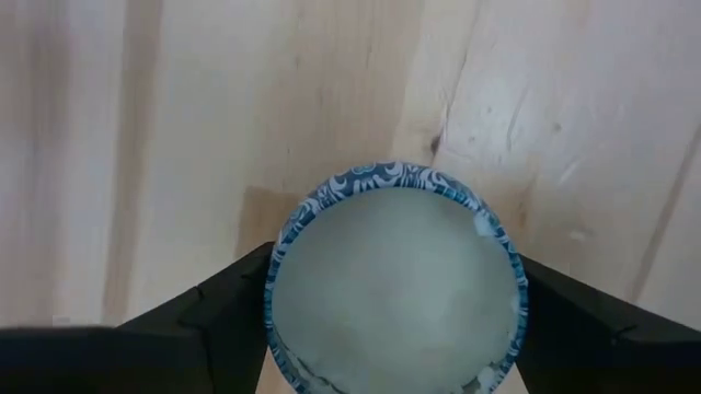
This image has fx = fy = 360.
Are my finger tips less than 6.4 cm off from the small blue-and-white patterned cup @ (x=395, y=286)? Yes.
